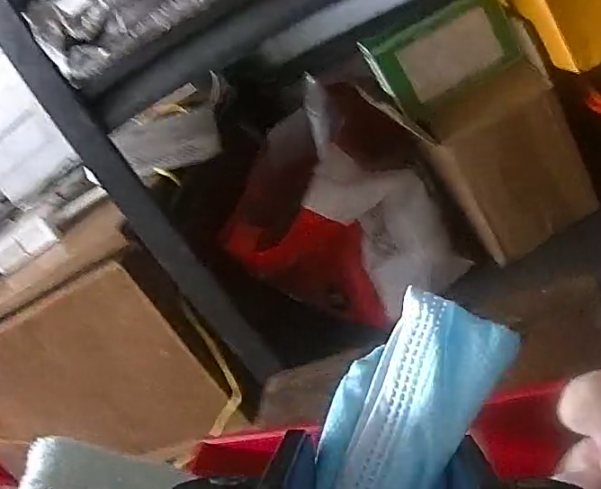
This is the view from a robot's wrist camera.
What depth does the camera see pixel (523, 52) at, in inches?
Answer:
23.8 in
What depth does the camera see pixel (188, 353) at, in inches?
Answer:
26.0 in
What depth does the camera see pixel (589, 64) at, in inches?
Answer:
19.6 in
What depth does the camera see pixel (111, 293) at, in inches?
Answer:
25.0 in
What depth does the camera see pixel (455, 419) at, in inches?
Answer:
4.6 in
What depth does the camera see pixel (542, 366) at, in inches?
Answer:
15.3 in
